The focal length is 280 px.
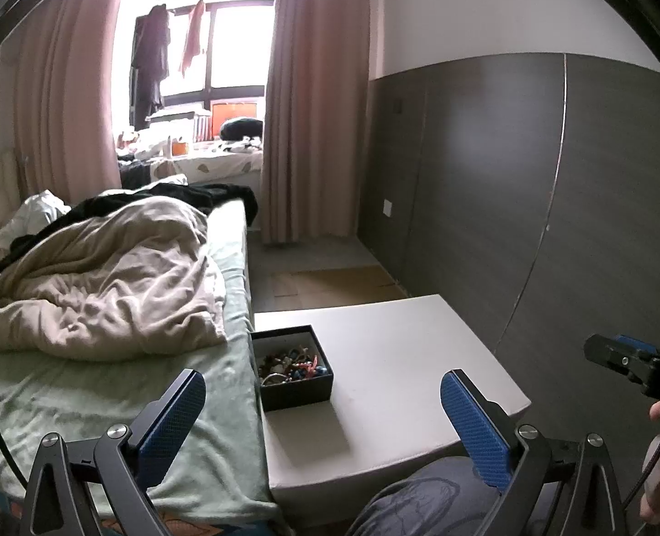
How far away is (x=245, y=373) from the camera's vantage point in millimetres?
426

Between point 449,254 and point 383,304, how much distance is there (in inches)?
24.99

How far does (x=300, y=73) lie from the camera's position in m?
1.39

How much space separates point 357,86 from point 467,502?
6.276 ft

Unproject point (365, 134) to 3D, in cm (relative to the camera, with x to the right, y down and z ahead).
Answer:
(23.7, -89.0, 172.1)

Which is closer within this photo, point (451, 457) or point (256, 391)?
point (451, 457)

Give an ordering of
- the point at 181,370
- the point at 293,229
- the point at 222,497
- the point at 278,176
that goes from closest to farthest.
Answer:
1. the point at 222,497
2. the point at 181,370
3. the point at 278,176
4. the point at 293,229

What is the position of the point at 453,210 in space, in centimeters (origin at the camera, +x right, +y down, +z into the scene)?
(50.1, -23.9, 105.3)

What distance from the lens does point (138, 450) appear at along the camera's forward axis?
0.05 m

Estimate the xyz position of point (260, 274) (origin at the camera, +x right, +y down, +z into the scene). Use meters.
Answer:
(-0.394, 0.033, 1.569)

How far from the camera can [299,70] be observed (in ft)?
4.51

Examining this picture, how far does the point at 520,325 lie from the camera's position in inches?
29.06

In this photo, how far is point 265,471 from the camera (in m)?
0.28

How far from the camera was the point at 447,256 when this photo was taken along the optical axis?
43.85 inches

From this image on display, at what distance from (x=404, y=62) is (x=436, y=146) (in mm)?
620

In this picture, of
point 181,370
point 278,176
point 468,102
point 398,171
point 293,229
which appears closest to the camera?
point 181,370

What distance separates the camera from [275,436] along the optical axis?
0.32 metres

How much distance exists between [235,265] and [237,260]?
0.03m

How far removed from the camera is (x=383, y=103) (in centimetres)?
148.1

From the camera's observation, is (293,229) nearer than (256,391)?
No

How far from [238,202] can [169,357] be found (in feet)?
3.36

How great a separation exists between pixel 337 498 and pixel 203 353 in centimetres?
32.7

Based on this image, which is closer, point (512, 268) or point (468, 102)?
point (512, 268)
